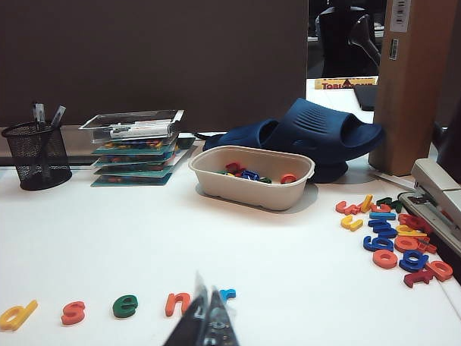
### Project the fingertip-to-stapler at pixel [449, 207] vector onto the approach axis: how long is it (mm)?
252

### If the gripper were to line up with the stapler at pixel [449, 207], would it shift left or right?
right

